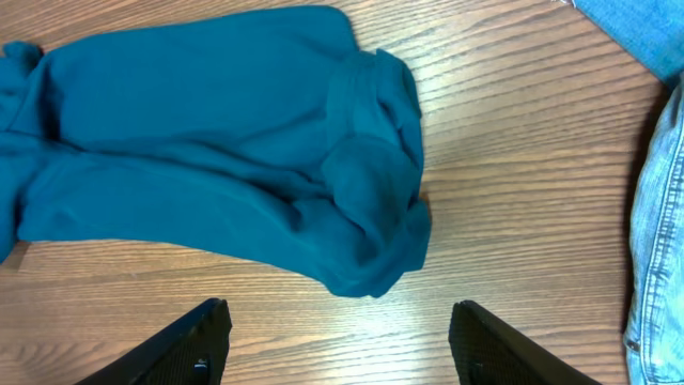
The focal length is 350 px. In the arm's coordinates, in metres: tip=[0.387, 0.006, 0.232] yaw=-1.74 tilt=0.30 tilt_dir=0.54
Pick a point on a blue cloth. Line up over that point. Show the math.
Blue cloth: at (642, 22)
Where the gripper would land: (387, 185)
Offset right in the picture ≈ 0.185 m
Offset up in the picture ≈ 0.125 m
Picture right, in the arm's axes = (cos(yaw), sin(yaw)) = (cos(-1.74), sin(-1.74)) = (-0.168, -0.986)
Picture up, in the arm's axes = (-sin(yaw), cos(yaw)) = (0.986, -0.168)
Move = offset right × picture right + offset up × picture up = 0.185 × (-0.168, -0.986) + 0.125 × (0.986, -0.168) = (0.092, -0.203) m
New position = tip + move = (0.387, 0.006) + (0.092, -0.203) = (0.479, -0.197) m
Length of the move = √(0.092² + (-0.203)²) = 0.223 m
Lined up before moving (within 0.02 m)? 0.223 ≥ 0.02, so no
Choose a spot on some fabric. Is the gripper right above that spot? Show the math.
Fabric: at (215, 135)
Where the gripper would land: (387, 185)
Offset right in the picture ≈ -0.176 m
Offset up in the picture ≈ 0.037 m
Picture right, in the arm's axes = (cos(yaw), sin(yaw)) = (cos(-1.74), sin(-1.74)) = (-0.168, -0.986)
Picture up, in the arm's axes = (-sin(yaw), cos(yaw)) = (0.986, -0.168)
Move = offset right × picture right + offset up × picture up = -0.176 × (-0.168, -0.986) + 0.037 × (0.986, -0.168) = (0.066, 0.167) m
New position = tip + move = (0.387, 0.006) + (0.066, 0.167) = (0.453, 0.173) m
Length of the move = √(0.066² + 0.167²) = 0.180 m
Lined up (within 0.02 m)? 0.180 ≥ 0.02, so no
